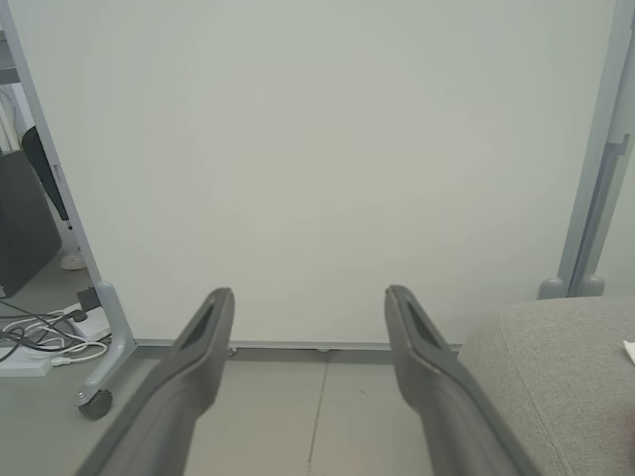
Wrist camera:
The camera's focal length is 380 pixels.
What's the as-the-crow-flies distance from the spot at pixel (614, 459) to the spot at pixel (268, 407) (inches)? Just about 24.9 inches.
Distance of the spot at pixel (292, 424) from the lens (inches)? It's about 28.6 inches away.
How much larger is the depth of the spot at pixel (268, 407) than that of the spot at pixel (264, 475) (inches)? The gap is 5.8 inches.
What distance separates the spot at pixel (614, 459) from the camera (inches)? About 10.5 inches.
